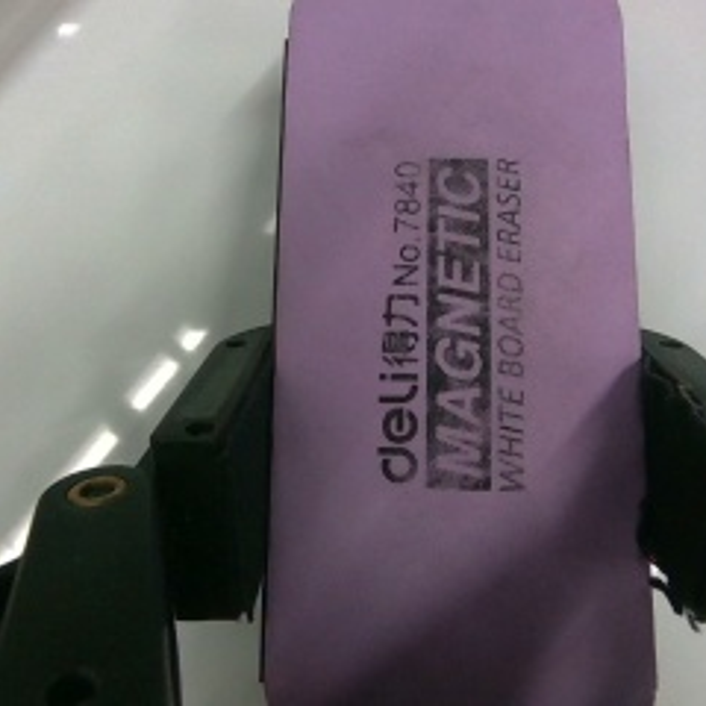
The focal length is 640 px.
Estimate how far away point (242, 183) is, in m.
0.124
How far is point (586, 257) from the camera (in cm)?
8.5
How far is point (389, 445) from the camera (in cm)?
8.0
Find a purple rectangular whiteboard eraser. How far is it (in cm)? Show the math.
Location: (460, 572)
Opposite edges: (277, 352), (636, 352)
Span in the image = 636 - 277 = 359 px
Physical span ≈ 4.6 cm
Distance from the camera = focal length · physical span / span in the image = 640 · 4.6 / 359 = 8.2 cm
